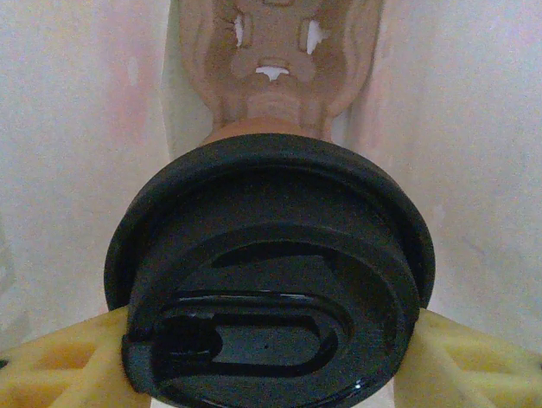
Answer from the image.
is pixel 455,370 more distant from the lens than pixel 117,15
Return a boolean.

false

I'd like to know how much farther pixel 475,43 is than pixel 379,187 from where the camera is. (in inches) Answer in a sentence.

I'd say 6.2 inches.

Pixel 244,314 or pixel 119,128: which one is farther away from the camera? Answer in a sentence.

The more distant is pixel 119,128.

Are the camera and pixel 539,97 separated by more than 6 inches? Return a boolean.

true

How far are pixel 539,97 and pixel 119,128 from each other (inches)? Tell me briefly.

Roughly 12.0 inches in a straight line.

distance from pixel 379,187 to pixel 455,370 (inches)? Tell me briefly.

About 1.5 inches, straight-line.

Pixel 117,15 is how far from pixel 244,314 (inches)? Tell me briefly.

Straight line: 8.7 inches.

